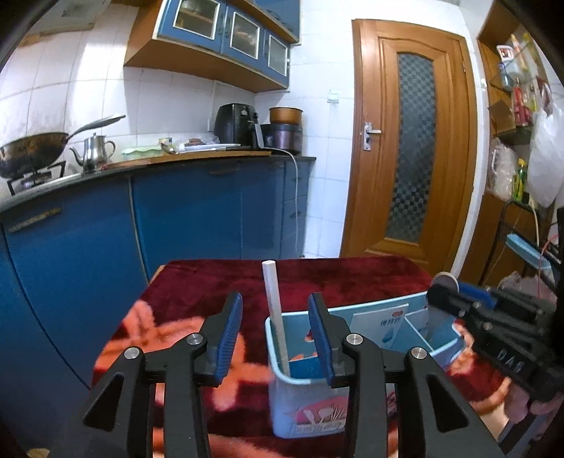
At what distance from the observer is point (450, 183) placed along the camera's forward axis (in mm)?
1010

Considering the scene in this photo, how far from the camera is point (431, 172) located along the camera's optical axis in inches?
41.41

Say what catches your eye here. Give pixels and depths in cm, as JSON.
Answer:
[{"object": "light-blue divided utensil holder", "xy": [302, 382], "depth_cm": 9.5}, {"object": "white stick-like utensil", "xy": [273, 302], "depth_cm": 13.7}]

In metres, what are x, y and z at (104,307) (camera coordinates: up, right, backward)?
(-0.182, -0.476, -0.439)

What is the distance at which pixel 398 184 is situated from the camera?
3.844 ft

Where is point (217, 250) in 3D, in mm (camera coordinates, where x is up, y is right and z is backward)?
(-36, -236, -833)

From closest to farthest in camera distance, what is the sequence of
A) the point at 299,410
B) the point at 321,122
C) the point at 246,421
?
the point at 299,410 → the point at 246,421 → the point at 321,122

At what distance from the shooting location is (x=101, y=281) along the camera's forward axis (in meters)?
0.426

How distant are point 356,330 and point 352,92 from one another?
1500mm

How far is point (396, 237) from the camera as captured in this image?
129.3 cm

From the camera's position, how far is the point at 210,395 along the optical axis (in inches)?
6.63

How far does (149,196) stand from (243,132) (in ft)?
2.319

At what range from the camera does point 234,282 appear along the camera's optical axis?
35.3 cm

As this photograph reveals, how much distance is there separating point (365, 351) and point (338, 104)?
5.059 ft

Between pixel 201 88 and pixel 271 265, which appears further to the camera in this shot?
pixel 201 88

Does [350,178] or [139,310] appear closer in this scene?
[139,310]

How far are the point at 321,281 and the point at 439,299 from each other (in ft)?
0.807

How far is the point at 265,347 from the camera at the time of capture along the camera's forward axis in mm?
235
